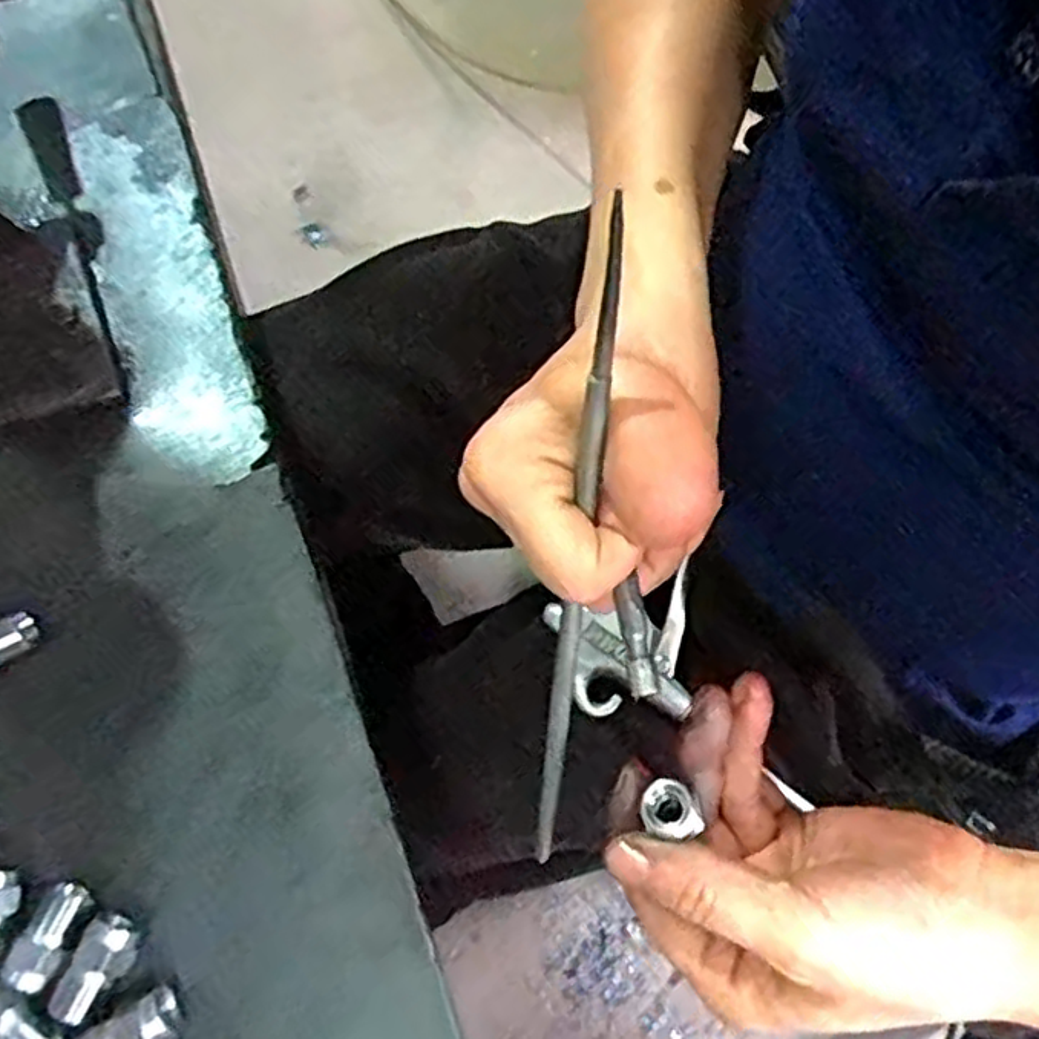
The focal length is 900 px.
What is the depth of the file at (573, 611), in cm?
26.5
